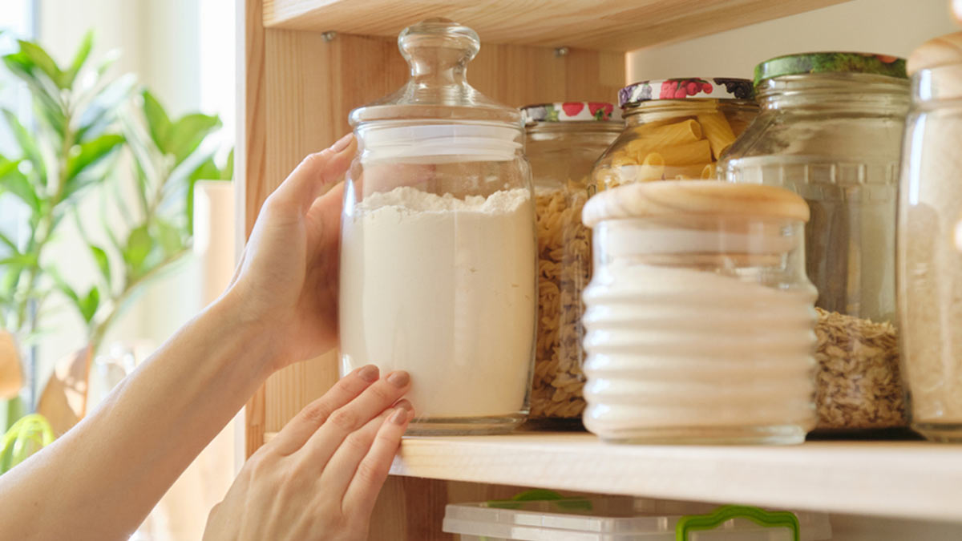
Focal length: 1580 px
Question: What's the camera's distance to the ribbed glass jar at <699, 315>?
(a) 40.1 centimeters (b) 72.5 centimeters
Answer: b

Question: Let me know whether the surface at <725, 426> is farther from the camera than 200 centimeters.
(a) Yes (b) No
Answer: b

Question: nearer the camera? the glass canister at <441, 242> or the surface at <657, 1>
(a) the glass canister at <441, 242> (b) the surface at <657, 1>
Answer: a

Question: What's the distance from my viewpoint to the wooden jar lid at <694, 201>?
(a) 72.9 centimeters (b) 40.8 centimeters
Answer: a

